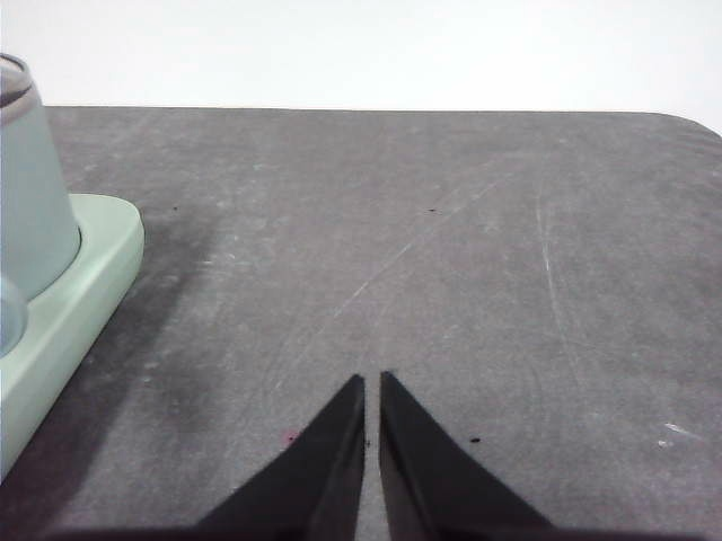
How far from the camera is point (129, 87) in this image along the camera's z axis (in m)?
0.66

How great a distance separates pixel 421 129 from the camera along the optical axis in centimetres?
62.8

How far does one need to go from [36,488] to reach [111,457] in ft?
0.10

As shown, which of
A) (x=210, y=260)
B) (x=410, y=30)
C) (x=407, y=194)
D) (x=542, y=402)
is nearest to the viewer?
(x=542, y=402)

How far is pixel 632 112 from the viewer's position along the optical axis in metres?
0.69

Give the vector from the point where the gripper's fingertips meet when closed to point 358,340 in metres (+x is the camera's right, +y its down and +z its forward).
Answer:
(-0.008, 0.014, 0.185)

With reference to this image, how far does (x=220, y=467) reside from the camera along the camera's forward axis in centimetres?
23.5

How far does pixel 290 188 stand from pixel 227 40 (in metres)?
0.28

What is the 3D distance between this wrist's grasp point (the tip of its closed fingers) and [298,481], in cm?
4.8

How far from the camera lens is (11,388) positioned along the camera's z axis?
201 millimetres

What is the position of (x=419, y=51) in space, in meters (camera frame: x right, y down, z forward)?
(0.062, -0.276, 0.645)

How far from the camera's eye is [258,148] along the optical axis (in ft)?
1.84

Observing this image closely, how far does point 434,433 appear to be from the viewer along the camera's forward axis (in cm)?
9.1

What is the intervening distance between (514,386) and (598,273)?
141 millimetres

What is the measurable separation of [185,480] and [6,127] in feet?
0.56

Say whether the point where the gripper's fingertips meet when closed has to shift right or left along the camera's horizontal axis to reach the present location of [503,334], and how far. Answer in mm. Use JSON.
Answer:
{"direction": "right", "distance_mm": 82}

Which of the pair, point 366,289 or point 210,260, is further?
point 210,260

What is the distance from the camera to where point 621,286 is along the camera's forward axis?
0.36 m

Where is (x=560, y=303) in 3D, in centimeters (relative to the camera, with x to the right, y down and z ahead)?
(12.7, 2.3, 34.2)

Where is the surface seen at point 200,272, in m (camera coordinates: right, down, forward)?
(-0.121, 0.002, 0.363)

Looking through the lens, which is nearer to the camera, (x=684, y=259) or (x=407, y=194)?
(x=684, y=259)

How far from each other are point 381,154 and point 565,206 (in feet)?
0.66

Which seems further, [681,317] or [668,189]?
[668,189]

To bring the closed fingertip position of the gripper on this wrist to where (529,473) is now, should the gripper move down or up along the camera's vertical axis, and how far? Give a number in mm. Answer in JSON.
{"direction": "down", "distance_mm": 65}

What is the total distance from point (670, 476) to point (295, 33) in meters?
0.60

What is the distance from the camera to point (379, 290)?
13.78 inches

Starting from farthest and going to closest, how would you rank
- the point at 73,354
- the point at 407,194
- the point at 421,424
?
the point at 407,194 > the point at 73,354 > the point at 421,424
